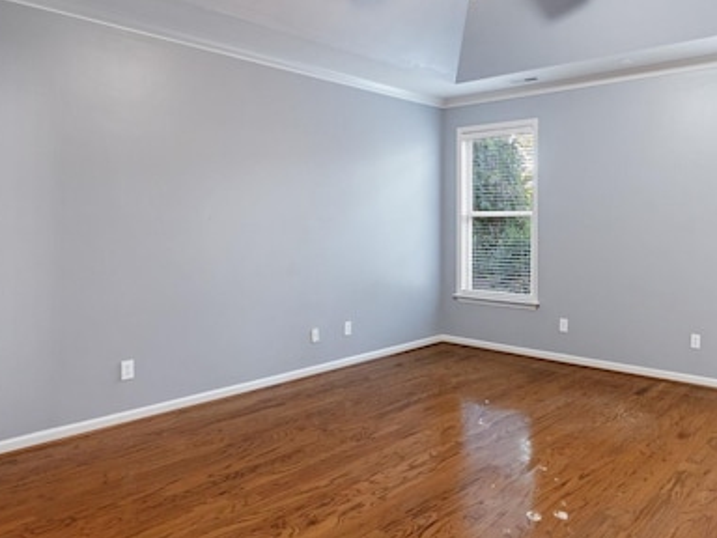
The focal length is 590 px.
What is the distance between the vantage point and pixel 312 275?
504 cm

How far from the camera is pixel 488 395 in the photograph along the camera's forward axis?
4.46 metres

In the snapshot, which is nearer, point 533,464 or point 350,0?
point 533,464

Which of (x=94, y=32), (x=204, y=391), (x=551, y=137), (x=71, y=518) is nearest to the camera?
(x=71, y=518)

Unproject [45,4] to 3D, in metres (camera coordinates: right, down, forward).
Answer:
(-1.85, -1.57, 3.47)

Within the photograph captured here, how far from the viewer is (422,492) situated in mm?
2895

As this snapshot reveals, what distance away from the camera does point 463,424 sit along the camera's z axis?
382 centimetres

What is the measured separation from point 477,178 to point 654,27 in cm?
240

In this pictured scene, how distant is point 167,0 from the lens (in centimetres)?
348

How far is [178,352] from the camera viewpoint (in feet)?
13.9

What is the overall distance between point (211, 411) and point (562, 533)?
253cm

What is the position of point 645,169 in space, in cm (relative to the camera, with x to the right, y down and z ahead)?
(242, -85, 476)

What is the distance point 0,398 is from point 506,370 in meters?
3.72

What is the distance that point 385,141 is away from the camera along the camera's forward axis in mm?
5606

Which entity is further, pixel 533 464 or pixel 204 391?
pixel 204 391

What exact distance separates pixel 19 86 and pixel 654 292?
479cm

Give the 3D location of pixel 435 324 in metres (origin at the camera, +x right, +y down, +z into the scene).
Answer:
(0.85, 0.58, 6.34)

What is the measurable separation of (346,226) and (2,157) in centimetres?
270

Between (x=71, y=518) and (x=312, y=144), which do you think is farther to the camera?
(x=312, y=144)

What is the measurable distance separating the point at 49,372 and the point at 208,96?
211 cm

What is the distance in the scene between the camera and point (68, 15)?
141 inches

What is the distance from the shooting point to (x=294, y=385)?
4.80 m

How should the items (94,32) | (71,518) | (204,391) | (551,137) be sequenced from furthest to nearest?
1. (551,137)
2. (204,391)
3. (94,32)
4. (71,518)
